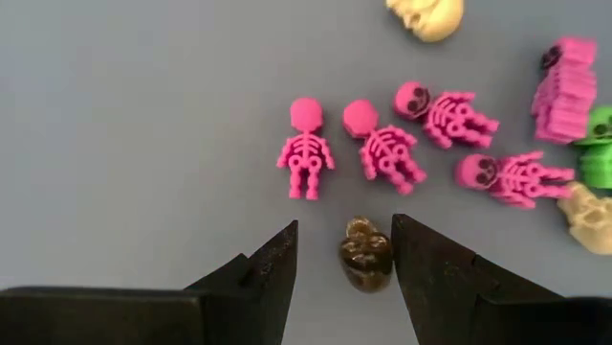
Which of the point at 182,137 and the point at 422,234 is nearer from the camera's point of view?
the point at 422,234

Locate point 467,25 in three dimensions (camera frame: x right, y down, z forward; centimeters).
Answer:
(5.6, -5.3, 10.8)

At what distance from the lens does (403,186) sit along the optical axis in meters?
0.102

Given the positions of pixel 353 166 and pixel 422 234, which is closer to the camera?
pixel 422 234

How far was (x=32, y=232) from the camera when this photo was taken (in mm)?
120

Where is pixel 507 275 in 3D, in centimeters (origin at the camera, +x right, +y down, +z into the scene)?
(4.2, 2.1, 6.5)

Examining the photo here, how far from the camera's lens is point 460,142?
0.108 m

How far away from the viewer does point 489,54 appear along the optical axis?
10.8 centimetres

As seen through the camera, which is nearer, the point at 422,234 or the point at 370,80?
the point at 422,234

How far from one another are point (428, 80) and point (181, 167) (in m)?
0.096

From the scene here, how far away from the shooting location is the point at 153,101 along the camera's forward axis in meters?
0.116

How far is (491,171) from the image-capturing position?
99 millimetres

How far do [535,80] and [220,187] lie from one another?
0.386ft

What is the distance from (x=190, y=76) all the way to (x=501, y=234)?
126 millimetres

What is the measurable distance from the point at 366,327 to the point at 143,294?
94 millimetres

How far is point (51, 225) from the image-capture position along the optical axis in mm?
119

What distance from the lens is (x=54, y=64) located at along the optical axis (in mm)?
119
